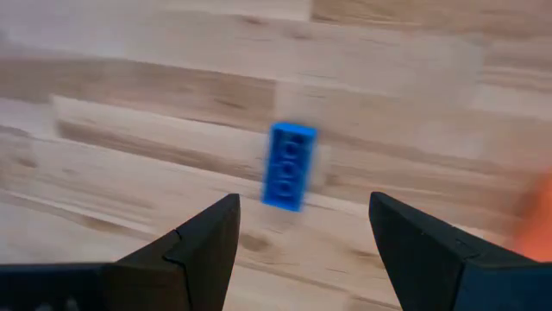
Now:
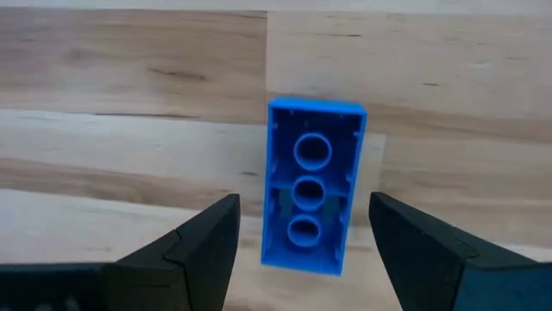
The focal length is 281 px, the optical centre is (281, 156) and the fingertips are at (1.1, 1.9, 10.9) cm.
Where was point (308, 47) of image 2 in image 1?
[296, 99]
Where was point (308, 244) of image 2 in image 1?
[286, 195]
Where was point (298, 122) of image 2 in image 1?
[285, 135]
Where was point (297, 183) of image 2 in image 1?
[281, 164]
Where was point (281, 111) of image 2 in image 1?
[278, 130]
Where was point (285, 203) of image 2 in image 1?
[274, 173]
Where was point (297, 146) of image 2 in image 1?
[282, 146]
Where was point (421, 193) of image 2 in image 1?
[346, 177]
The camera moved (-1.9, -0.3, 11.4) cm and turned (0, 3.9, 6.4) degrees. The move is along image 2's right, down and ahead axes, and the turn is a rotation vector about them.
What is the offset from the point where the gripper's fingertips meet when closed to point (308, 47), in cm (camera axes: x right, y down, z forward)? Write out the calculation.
In image 1: (296, 99)
Lens distortion: small
With the camera's turn undone = (296, 99) rotated by (0, -3.9, -6.4) degrees = (270, 99)
Parallax in y = 99 - 47 = 52 px
Pixels from centre = 99 - 156 = -57 px
Depth = (focal length × move down - pixels from centre × move ahead) / parallax = (281 × (-0.3) - (-57) × 11.4) / 52 = (-84.3 - (-649.8)) / 52 = 565.5 / 52 = 10.9 cm
Right of the camera = (x - centre x) × depth / focal length = (308 - 281) × 10.9 / 281 = 1.0 cm
Down from the camera = (y - centre y) × depth / focal length = (47 - 156) × 10.9 / 281 = -4.2 cm
Offset = (right, down, depth) - fingertips = (1.0, -4.2, 10.9) - (1.1, 1.9, 10.9) = (-0.1, -6.1, 0.0) cm
If I closed now, would that point be between the fingertips? no
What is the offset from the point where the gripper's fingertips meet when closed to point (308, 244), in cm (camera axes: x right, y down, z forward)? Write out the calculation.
In image 1: (286, 195)
Lens distortion: small
With the camera's turn undone = (286, 195) rotated by (0, -3.9, -6.4) degrees = (271, 195)
Parallax in y = 195 - 244 = -49 px
Pixels from centre = 195 - 156 = 39 px
Depth = (focal length × move down - pixels from centre × move ahead) / parallax = (281 × (-0.3) - 39 × 11.4) / (-49) = (-84.3 - 444.6) / (-49) = -528.9 / (-49) = 10.8 cm
Right of the camera = (x - centre x) × depth / focal length = (308 - 281) × 10.8 / 281 = 1.0 cm
Down from the camera = (y - centre y) × depth / focal length = (244 - 156) × 10.8 / 281 = 3.4 cm
Offset = (right, down, depth) - fingertips = (1.0, 3.4, 10.8) - (1.1, 1.9, 10.9) = (-0.1, 1.5, -0.1) cm
If I closed now, would that point be between the fingertips? maybe
